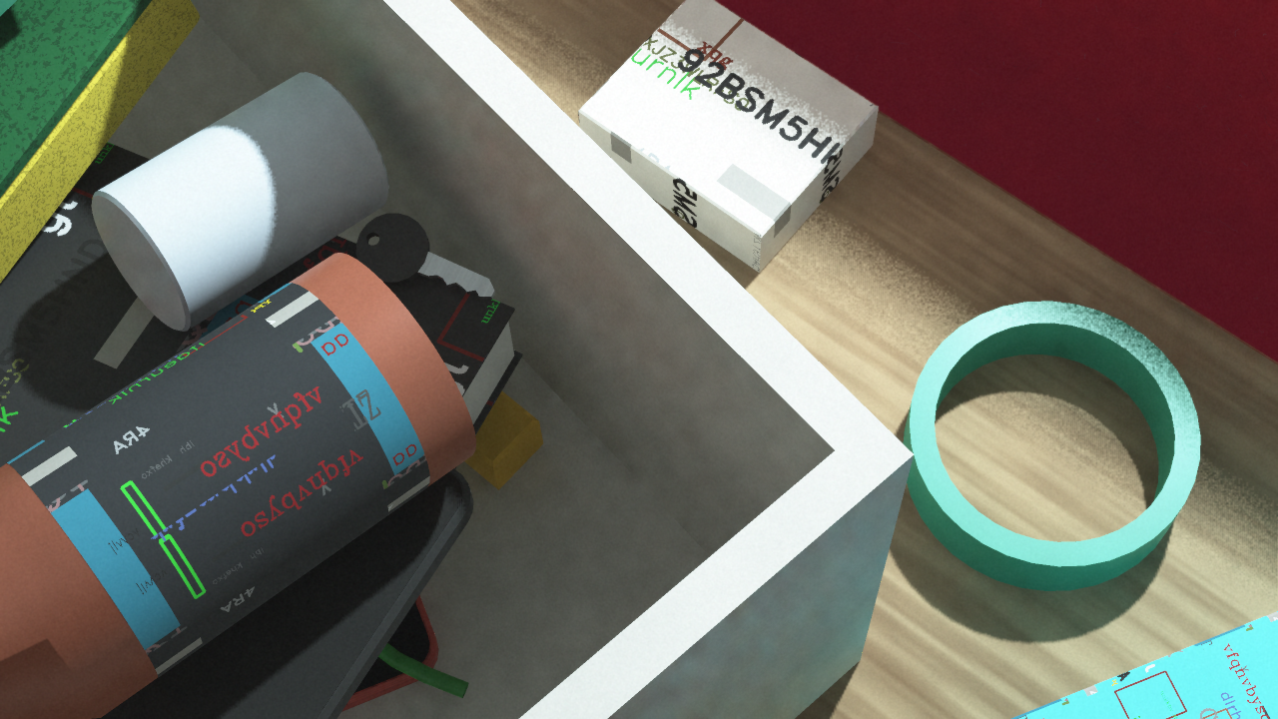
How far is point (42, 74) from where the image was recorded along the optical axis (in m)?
0.56

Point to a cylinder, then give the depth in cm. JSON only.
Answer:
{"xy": [241, 200], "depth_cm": 53.9}

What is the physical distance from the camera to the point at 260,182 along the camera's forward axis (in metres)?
0.54

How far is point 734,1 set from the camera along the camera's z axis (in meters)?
1.02

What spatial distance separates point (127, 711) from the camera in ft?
1.63

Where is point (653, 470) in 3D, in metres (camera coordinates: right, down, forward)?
(0.005, 0.035, 0.608)

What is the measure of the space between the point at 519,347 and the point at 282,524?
0.628 ft

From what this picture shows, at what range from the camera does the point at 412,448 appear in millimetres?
480

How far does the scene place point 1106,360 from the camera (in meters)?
0.64

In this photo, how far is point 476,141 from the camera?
0.53 meters

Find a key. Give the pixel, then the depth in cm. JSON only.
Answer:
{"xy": [411, 256], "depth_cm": 56.6}

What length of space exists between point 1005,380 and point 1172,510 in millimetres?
75

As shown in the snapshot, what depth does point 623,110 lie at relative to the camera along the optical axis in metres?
0.67

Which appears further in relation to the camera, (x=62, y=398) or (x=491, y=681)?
(x=491, y=681)

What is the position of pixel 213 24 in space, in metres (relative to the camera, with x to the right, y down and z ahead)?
(-0.156, -0.123, 0.707)

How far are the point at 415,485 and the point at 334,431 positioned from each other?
3.2cm

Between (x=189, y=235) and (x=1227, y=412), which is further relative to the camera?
(x=1227, y=412)

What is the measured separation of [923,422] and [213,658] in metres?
0.24

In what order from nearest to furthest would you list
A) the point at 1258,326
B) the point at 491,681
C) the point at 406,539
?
the point at 406,539, the point at 491,681, the point at 1258,326
